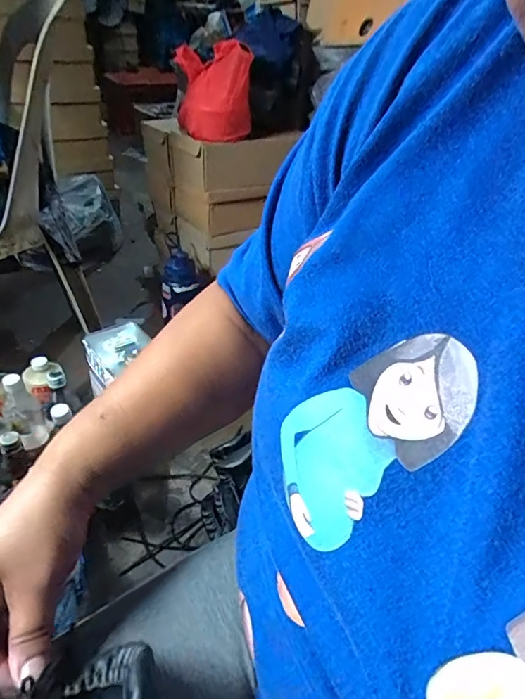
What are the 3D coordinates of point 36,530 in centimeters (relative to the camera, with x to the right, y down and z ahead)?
(-13.0, 10.4, 26.9)

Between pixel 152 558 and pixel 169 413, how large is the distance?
561mm

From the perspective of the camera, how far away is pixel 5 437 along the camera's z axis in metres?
0.729

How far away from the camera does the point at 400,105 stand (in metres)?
0.190

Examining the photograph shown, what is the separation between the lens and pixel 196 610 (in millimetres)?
305

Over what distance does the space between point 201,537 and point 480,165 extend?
2.565 ft

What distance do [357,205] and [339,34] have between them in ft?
3.181

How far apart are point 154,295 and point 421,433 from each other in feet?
4.580

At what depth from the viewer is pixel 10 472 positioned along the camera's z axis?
2.403ft

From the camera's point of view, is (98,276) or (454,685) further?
(98,276)

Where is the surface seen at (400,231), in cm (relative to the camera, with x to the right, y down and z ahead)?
(5.4, -4.6, 18.4)

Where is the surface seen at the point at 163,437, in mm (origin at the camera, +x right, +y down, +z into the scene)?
(-69, 62, 327)

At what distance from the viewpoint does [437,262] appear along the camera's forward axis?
0.571ft

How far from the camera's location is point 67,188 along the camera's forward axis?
63.26 inches

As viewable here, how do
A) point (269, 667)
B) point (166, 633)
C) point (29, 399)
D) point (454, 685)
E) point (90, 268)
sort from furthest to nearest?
point (90, 268) → point (29, 399) → point (166, 633) → point (269, 667) → point (454, 685)

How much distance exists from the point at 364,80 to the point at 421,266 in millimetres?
96

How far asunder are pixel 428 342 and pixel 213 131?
957 mm

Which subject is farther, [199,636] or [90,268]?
[90,268]

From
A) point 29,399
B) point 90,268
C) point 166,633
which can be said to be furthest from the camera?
point 90,268

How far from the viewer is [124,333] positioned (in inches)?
36.00

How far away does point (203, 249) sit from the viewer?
45.17 inches

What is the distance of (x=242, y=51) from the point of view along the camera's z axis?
0.963 meters

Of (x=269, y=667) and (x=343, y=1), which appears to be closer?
(x=269, y=667)
